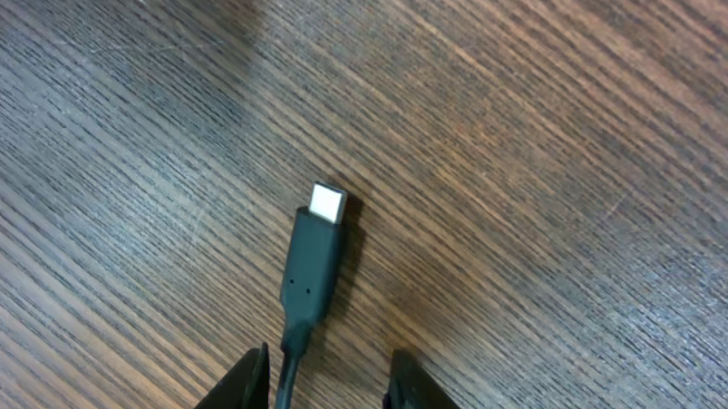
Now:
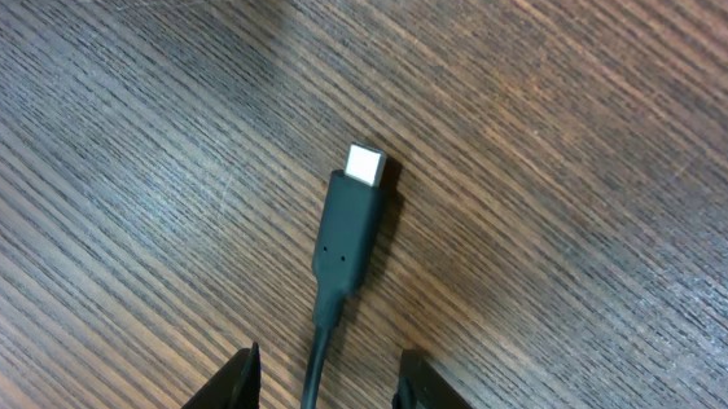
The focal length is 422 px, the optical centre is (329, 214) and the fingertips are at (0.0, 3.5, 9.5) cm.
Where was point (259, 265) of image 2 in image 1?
[230, 295]
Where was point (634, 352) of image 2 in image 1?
[580, 375]
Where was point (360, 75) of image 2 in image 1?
[322, 119]
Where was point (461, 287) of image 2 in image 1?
[421, 316]
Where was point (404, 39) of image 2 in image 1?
[362, 87]
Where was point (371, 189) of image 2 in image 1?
[333, 226]
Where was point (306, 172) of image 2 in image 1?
[273, 208]
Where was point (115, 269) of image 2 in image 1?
[88, 299]
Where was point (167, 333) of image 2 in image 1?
[140, 361]
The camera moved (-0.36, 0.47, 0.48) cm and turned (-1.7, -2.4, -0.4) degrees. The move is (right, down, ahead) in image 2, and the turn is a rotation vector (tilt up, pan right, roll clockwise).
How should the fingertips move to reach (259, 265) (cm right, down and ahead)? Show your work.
In image 1: (230, 295)
Lens distortion: small
With the camera's turn undone = (230, 295) rotated by (1.7, 2.4, 0.4) degrees = (248, 281)
Disparity in y = 281 - 265 = 16 px
Pixels from centre = 281 - 214 = 67 px
Depth = (focal length * move down - pixels from centre * move ahead) / disparity = (422 * 0.47 - 67 * 0.48) / 16 = (198.34 - 32.16) / 16 = 166.18 / 16 = 10.4 cm
Right of the camera = (x - centre x) * depth / focal length = (259 - 329) * 10.4 / 422 = -1.7 cm
Down from the camera = (y - centre y) * depth / focal length = (265 - 214) * 10.4 / 422 = 1.3 cm
From the fingertips = (right, down, depth) - fingertips = (-1.7, 1.3, 10.4) - (0.0, 3.5, 9.5) = (-1.7, -2.2, 0.9) cm
If I closed now, would that point be between the fingertips? no
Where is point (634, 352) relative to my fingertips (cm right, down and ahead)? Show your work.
In image 1: (580, 375)
Lens distortion: small
With the camera's turn undone = (580, 375) rotated by (1.7, 2.4, 0.4) degrees = (600, 367)
Disparity in x = 600 - 634 = -34 px
Pixels from centre = 600 - 329 = 271 px
Depth = (focal length * move right - pixels from centre * move ahead) / disparity = (422 * (-0.36) - 271 * 0.48) / (-34) = (-151.92 - 130.08) / (-34) = -282 / (-34) = 8.3 cm
Right of the camera = (x - centre x) * depth / focal length = (634 - 329) * 8.3 / 422 = 6.0 cm
Down from the camera = (y - centre y) * depth / focal length = (352 - 214) * 8.3 / 422 = 2.7 cm
From the fingertips = (right, down, depth) - fingertips = (6.0, 2.7, 8.3) - (0.0, 3.5, 9.5) = (6.0, -0.8, -1.2) cm
If I closed now, would that point be between the fingertips? no
